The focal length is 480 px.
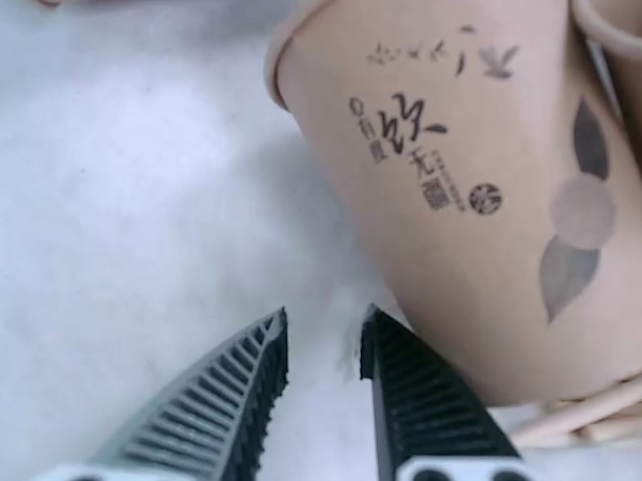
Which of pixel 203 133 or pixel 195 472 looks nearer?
pixel 195 472

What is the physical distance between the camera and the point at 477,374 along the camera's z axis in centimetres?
10.5

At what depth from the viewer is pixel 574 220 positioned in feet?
0.29

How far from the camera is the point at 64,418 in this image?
13.6 cm

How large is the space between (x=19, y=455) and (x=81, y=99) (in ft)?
0.34

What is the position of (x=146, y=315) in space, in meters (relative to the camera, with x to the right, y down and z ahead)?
(-0.051, 0.022, 0.140)

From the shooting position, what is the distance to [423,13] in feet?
0.27

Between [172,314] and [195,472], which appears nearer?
[195,472]

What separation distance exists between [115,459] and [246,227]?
0.251ft

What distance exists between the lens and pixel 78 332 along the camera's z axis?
5.40 inches

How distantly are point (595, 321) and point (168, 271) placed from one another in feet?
0.36

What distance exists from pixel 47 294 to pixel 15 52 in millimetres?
73

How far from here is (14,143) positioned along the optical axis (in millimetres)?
138

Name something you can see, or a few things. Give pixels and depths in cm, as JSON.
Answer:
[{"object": "tipped brown paper cup", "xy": [453, 197], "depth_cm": 9.1}]

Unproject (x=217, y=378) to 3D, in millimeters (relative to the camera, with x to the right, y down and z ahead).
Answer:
(-23, 30, 105)

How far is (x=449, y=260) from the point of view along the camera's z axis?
0.316 feet

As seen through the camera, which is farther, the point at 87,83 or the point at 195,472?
the point at 87,83

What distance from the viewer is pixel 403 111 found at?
0.291 ft
